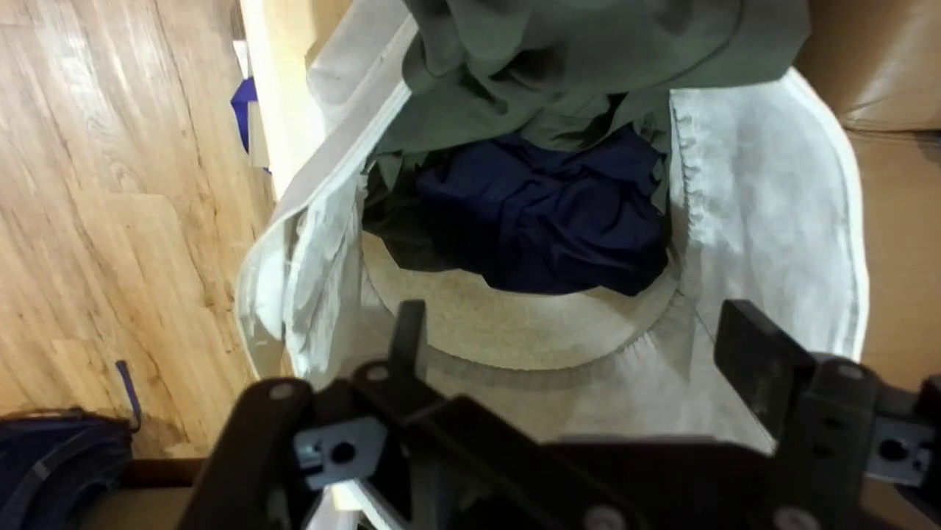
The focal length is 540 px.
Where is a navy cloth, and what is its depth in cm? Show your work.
Location: (540, 218)
Edge pixels: (422, 223), (655, 209)
Apparent size = √((655 − 422)² + (223 − 209)²) = 233 px
Physical size ≈ 23.2 cm
Distance from the camera = focal length × physical size / apparent size = 540 × 23.2 / 233 = 53.8 cm
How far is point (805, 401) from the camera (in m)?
0.098
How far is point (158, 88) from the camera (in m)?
1.024
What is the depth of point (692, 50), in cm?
20.0
